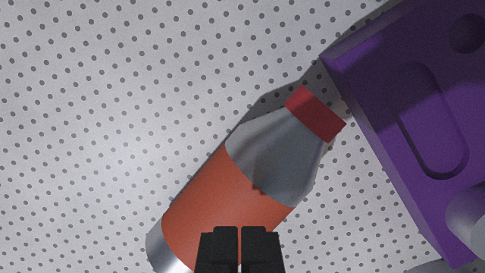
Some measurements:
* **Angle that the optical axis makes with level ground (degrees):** 73°
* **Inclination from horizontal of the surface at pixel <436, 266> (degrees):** 90°
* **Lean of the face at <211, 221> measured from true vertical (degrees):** 69°
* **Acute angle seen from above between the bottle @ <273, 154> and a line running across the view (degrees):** 50°
